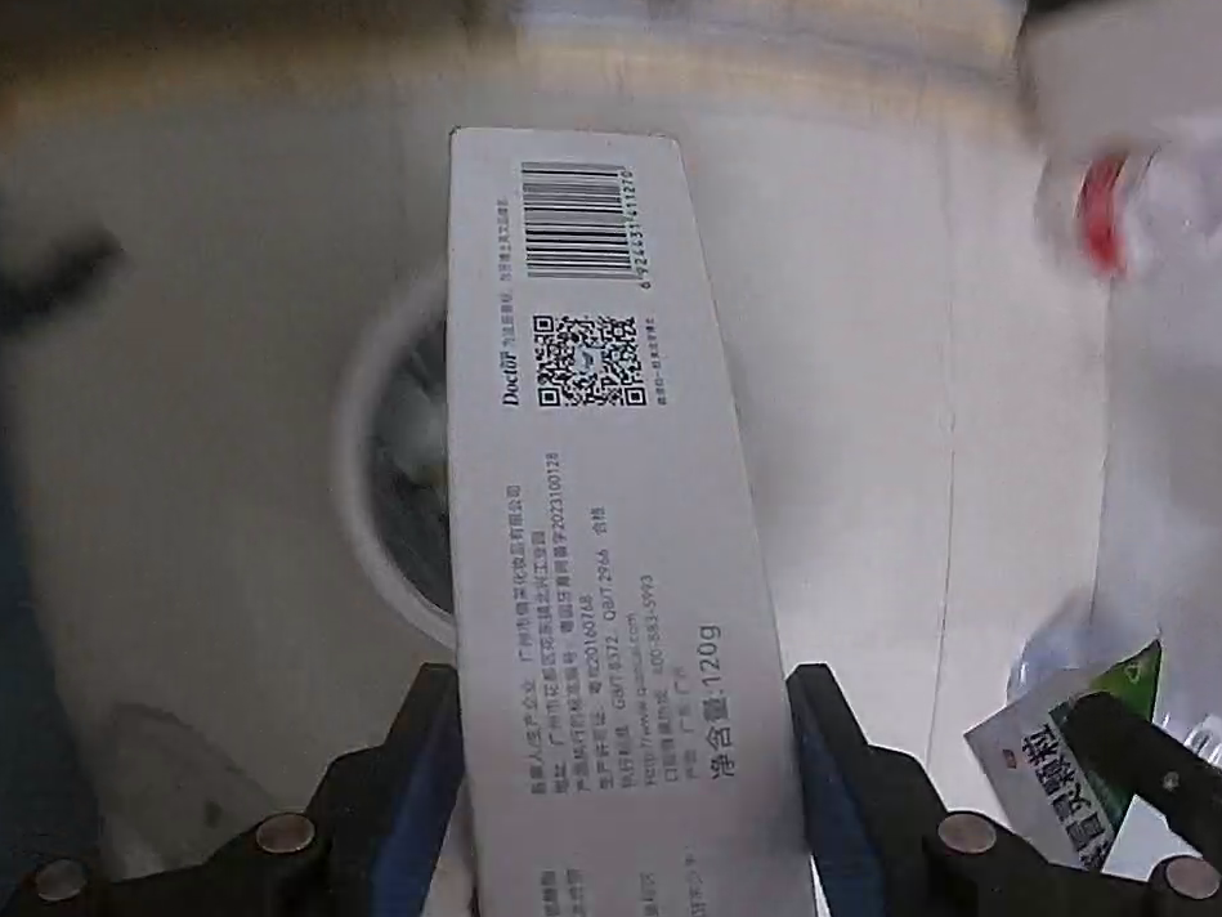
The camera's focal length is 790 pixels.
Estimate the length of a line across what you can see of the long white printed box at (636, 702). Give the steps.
Real size ≈ 4.5 cm
Edge pixels: (465, 722), (781, 686)
Apparent size = √((781 − 465)² + (722 − 686)²) = 318 px
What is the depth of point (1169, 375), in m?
0.85
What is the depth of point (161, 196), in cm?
57.6
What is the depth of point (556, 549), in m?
0.11
